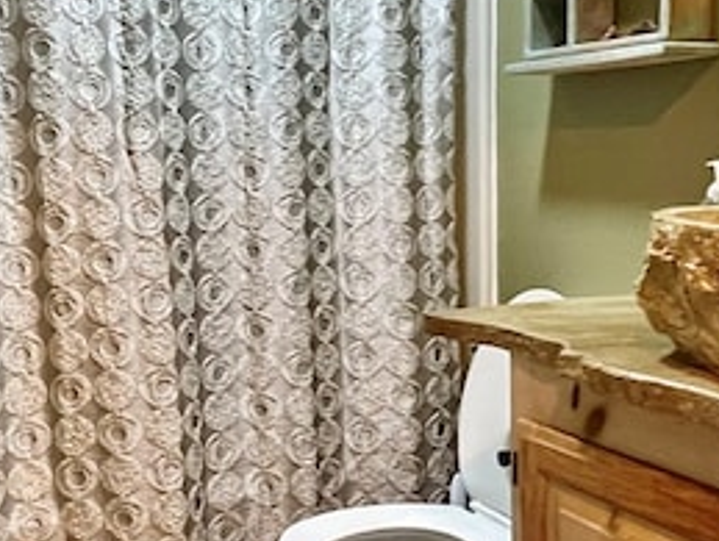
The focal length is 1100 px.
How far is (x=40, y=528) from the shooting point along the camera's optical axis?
2.09 metres

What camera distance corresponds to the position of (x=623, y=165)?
78.5 inches

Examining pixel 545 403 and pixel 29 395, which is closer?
pixel 545 403

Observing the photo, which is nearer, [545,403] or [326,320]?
[545,403]

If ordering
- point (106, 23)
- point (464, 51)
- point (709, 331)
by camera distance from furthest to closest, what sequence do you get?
1. point (464, 51)
2. point (106, 23)
3. point (709, 331)

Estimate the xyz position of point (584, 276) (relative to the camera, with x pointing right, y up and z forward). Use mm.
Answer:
(423, -8, 2125)

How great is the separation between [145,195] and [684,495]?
1.23 metres

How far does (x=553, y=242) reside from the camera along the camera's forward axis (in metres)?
2.22

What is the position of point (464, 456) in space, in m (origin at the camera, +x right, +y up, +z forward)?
(0.20, -0.36, 2.20)

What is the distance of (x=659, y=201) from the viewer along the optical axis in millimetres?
1914

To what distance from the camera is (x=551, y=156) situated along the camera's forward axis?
2202 millimetres

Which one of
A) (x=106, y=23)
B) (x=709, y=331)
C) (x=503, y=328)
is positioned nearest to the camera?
(x=709, y=331)

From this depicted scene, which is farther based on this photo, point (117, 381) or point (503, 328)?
point (117, 381)

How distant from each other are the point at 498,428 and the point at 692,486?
94 centimetres

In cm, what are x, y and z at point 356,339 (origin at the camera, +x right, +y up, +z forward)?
(-1, -15, 236)

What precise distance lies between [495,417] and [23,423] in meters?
0.90

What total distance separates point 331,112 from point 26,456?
3.04ft

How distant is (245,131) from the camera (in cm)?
220

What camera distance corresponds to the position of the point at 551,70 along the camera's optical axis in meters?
2.02

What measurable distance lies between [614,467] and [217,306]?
3.60 feet

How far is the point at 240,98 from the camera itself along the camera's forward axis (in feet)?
7.19

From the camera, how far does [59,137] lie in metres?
2.00

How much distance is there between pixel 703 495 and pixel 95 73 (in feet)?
4.42
